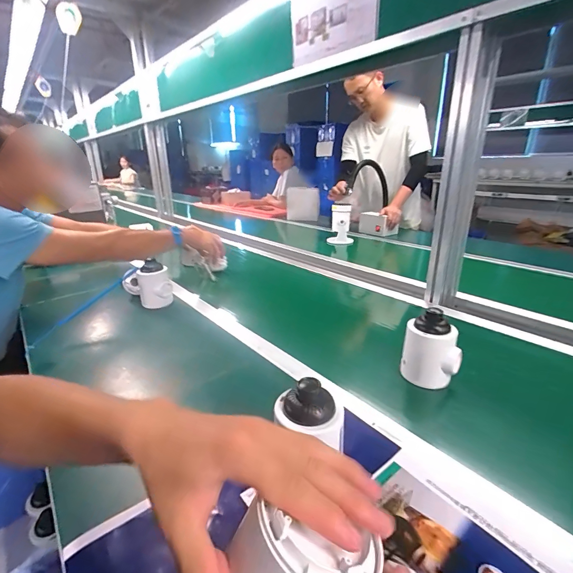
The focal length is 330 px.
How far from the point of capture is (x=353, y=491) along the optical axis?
0.190 m

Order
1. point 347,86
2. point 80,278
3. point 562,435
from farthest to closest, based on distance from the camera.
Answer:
1. point 347,86
2. point 80,278
3. point 562,435

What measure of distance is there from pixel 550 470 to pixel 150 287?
2.779 feet

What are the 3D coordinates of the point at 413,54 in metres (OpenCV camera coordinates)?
(0.265, -0.485, 0.689)

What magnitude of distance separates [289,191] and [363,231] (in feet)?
2.692

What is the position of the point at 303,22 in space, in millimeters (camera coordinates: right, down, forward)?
(44, -694, 867)

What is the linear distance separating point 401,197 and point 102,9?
1.894 meters

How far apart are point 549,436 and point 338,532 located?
471mm

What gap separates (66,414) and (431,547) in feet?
1.109

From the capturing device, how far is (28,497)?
750 mm

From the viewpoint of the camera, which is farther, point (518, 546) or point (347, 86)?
point (347, 86)

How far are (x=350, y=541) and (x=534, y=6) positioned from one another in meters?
0.636

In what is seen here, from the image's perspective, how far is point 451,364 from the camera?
50.3 cm

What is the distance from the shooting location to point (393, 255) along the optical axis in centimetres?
158.6

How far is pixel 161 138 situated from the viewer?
2142 millimetres

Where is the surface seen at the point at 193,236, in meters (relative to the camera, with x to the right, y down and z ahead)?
(-0.312, -0.167, 1.108)

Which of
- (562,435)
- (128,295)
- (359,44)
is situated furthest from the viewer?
(128,295)

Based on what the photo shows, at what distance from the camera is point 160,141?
2149 mm

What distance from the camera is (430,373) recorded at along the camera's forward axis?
1.686ft

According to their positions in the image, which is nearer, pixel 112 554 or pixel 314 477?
pixel 314 477

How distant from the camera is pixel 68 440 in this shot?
24.7 centimetres

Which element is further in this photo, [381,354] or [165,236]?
[381,354]

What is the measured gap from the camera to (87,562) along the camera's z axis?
0.310 meters
